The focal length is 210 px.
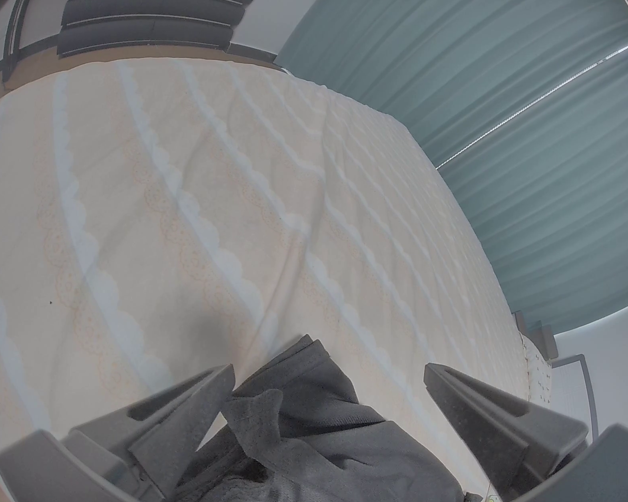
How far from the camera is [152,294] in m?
0.105

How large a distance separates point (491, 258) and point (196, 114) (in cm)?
174.4

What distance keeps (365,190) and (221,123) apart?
221 millimetres

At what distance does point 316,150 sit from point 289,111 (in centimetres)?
10.0

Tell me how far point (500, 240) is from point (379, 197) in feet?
4.625

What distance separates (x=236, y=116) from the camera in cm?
22.3

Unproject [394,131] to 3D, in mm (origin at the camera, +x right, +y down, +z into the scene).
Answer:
(303, -467, 714)

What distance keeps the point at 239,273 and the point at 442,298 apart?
13.30 inches

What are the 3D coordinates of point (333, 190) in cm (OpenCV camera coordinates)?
(2.5, -7.8, 26.2)

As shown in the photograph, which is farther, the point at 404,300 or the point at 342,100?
the point at 342,100

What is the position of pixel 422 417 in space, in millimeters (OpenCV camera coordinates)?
(124, 193, 176)

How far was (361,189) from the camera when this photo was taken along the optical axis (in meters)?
0.312

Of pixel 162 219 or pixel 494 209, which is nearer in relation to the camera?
pixel 162 219

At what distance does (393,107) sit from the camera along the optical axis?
1.223 metres

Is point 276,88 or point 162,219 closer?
point 162,219

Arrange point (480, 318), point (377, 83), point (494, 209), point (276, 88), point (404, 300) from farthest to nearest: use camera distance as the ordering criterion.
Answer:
point (377, 83) → point (494, 209) → point (480, 318) → point (276, 88) → point (404, 300)

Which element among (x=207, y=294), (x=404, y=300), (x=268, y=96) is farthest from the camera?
(x=268, y=96)

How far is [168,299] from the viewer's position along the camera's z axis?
0.109 metres

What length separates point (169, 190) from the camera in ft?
0.457

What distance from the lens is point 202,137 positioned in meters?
0.180

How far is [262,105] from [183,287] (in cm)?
27.5

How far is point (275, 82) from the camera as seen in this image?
0.316 meters

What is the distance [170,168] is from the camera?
147 millimetres
